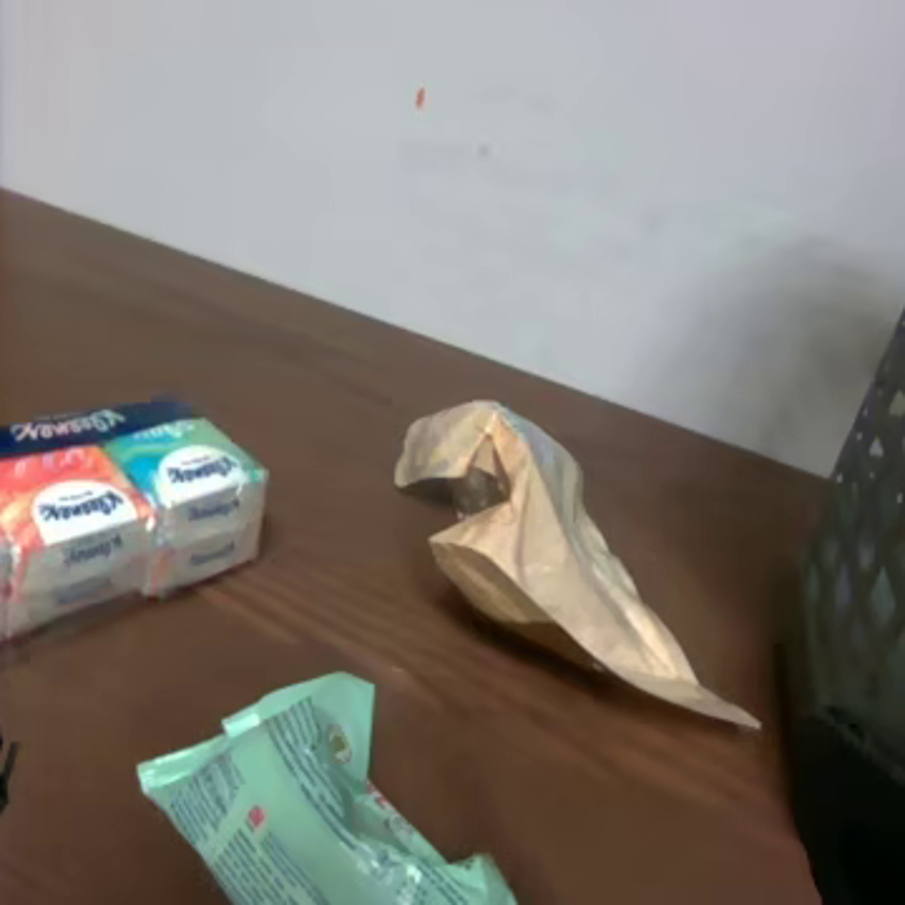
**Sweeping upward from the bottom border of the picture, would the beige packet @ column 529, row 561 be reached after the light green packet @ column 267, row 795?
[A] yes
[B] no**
[A] yes

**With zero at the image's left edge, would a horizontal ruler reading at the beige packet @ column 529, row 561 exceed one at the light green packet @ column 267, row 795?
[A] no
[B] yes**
[B] yes

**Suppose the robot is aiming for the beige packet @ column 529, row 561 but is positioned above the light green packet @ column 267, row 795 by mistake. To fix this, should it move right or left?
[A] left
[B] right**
[B] right

